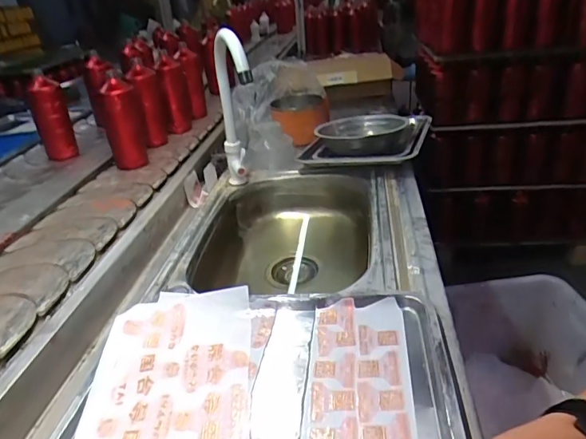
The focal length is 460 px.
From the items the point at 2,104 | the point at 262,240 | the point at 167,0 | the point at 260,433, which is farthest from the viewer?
the point at 167,0

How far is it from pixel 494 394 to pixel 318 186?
0.729 meters

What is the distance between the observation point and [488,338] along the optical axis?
53.46 inches

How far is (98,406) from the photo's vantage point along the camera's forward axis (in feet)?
1.604

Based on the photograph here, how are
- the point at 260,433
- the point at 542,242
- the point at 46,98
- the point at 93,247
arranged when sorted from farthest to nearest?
1. the point at 542,242
2. the point at 46,98
3. the point at 93,247
4. the point at 260,433

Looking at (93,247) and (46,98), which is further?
(46,98)

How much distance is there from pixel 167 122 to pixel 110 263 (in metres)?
0.679

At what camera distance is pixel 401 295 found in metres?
0.579

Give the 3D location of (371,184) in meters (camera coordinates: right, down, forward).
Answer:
(0.164, -0.073, 0.954)

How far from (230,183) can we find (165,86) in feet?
1.319

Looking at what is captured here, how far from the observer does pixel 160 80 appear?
1.186 m

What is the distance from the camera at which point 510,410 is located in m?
1.196

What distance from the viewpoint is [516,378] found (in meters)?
1.297

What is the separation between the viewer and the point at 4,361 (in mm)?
541

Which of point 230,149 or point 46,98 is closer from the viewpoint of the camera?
point 230,149

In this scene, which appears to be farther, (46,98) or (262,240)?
(46,98)

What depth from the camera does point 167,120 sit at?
1.276 meters

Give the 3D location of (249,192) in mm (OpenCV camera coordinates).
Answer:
(-98, -60, 1031)

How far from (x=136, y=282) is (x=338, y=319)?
371 millimetres

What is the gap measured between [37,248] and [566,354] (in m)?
1.335

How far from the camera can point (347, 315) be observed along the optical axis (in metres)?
0.570

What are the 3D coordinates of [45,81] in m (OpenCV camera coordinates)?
(-0.604, -0.336, 1.116)

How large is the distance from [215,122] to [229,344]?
934 mm
